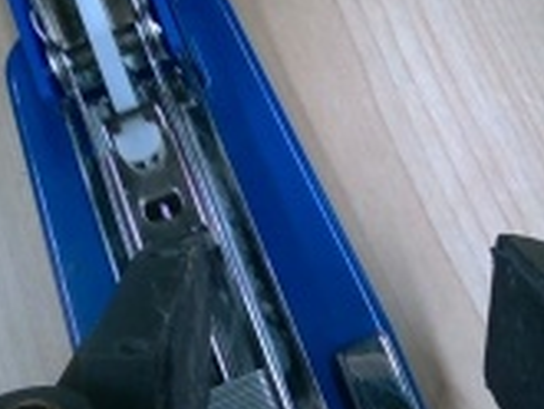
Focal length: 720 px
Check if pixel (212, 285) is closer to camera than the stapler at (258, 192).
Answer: yes
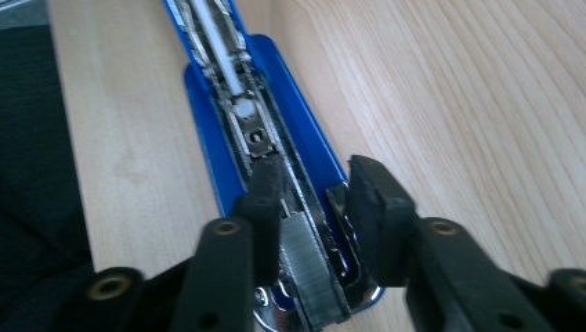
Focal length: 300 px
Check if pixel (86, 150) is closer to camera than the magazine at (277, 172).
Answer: no
